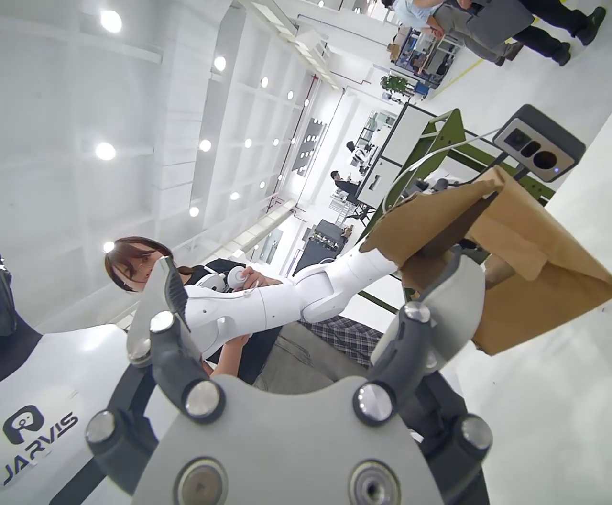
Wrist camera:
Operator: depth from camera for the spot at pixel (108,215)
(Unit: metres) No need to be exact. Leave out the unit.
Robot: 3.4
Operator: With the spot at pixel (60,125) as zero, what's the depth of the spot at pixel (136,181) (metres)? No need to be exact. Leave out the unit.
Robot: 1.1
Operator: What depth would a depth sensor at the camera report for the spot at pixel (529,88) (metres)? No need to be exact. Leave out the unit.
Robot: 1.4
